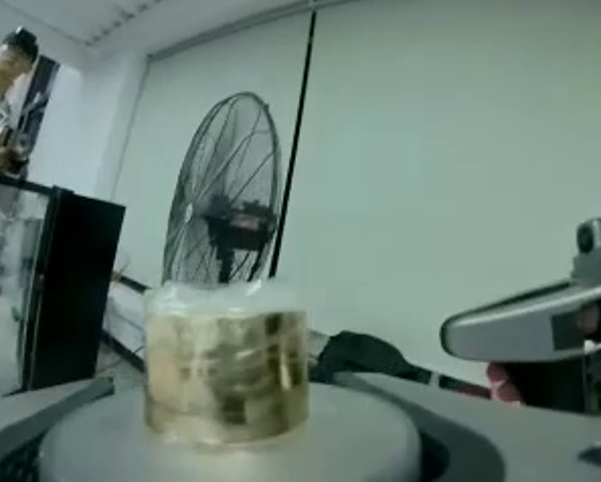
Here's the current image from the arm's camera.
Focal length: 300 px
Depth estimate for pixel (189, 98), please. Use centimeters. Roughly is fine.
It's about 223 cm away.
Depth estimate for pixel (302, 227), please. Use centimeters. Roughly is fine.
It's about 168 cm away.
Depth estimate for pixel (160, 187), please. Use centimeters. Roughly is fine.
It's about 226 cm away.
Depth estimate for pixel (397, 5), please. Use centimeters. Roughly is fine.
It's about 152 cm away.
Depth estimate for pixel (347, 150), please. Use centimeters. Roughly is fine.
It's about 160 cm away.
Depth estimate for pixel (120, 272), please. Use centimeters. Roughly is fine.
It's about 239 cm away.
